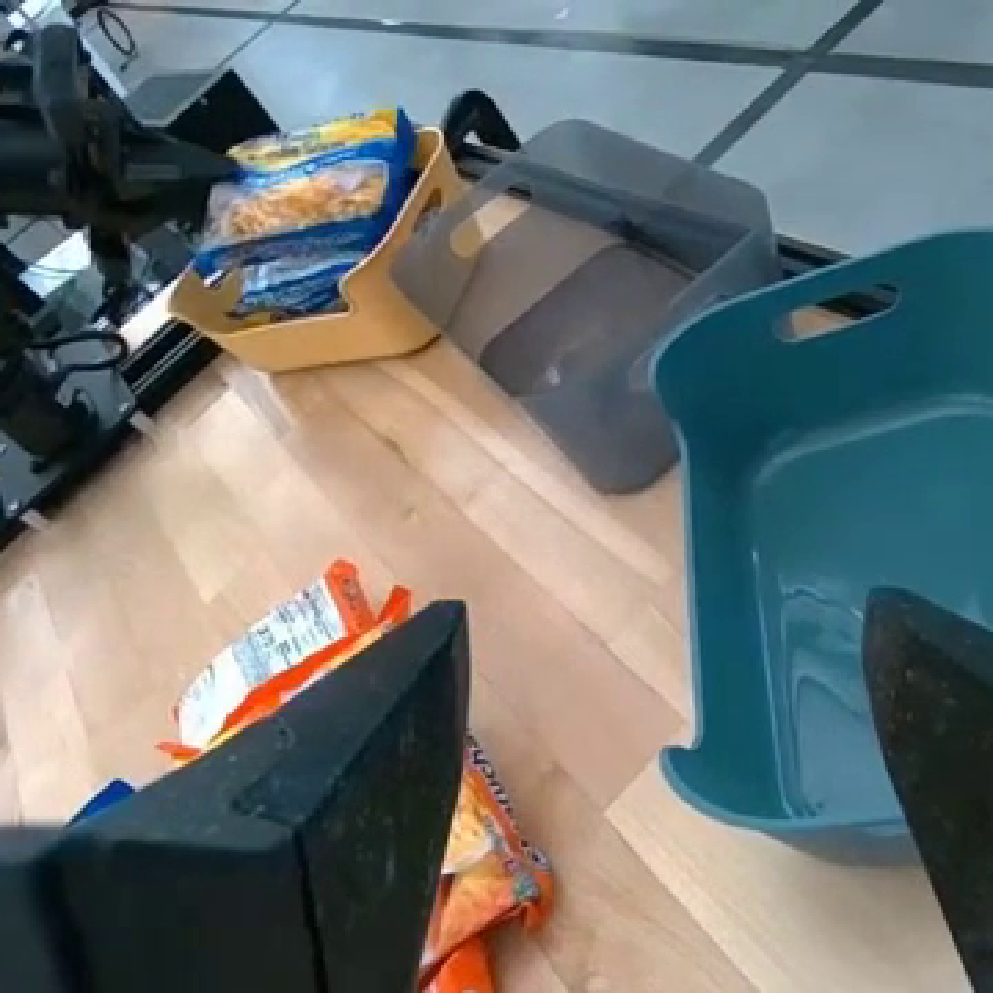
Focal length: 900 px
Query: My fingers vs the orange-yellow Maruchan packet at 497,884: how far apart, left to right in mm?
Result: left by 36 mm
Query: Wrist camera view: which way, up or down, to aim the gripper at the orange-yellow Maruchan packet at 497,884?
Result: down
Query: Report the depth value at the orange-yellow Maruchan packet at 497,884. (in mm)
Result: around 309 mm
